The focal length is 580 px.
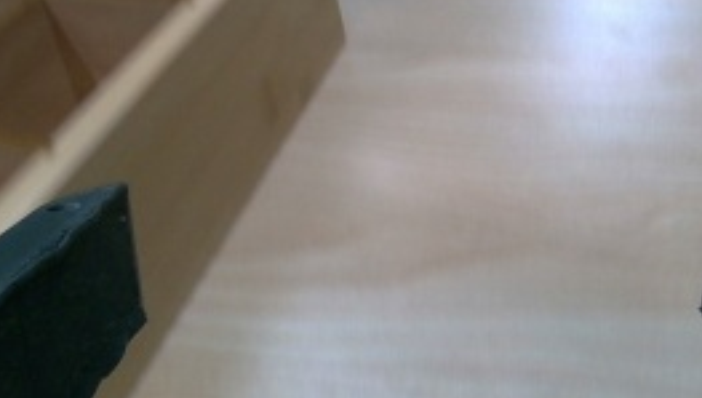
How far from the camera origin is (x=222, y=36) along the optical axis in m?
0.20

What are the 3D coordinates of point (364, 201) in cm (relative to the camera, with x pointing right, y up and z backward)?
(0.5, -0.1, -22.3)

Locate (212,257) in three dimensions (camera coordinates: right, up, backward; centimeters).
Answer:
(-5.1, -2.1, -21.8)

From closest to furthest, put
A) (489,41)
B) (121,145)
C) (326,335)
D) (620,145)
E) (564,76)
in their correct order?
(121,145)
(326,335)
(620,145)
(564,76)
(489,41)

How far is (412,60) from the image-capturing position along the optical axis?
0.27m

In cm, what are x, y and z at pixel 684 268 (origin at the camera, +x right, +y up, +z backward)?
(10.7, -2.2, -18.2)

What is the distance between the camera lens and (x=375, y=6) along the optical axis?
0.30 meters

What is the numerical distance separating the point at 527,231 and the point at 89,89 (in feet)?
0.60

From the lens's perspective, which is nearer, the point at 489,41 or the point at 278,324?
the point at 278,324

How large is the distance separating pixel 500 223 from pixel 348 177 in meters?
0.06

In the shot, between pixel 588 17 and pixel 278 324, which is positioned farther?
pixel 588 17

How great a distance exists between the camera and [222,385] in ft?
0.62

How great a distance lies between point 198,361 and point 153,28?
0.12 meters

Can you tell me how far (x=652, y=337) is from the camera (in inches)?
6.74

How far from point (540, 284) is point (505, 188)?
0.136 ft

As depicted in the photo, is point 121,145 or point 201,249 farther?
point 201,249

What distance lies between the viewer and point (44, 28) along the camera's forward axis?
21.9cm

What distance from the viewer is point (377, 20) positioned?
0.30 metres

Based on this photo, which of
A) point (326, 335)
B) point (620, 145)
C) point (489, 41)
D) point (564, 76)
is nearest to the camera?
point (326, 335)

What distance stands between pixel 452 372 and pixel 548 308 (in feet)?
0.12

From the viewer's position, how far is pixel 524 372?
17.2 cm

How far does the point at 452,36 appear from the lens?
277 mm

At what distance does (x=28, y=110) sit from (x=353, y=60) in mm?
140
